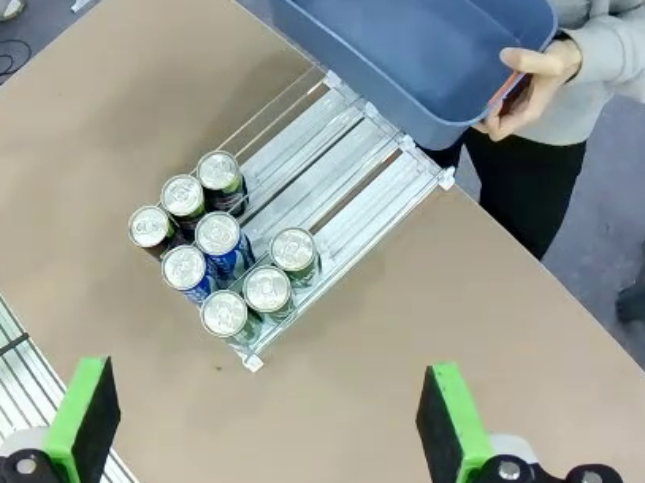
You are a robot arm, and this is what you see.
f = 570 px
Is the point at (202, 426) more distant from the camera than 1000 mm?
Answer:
No
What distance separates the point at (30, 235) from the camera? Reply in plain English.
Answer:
About 790 mm from the camera.
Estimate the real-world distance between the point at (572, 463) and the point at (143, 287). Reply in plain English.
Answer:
640 mm
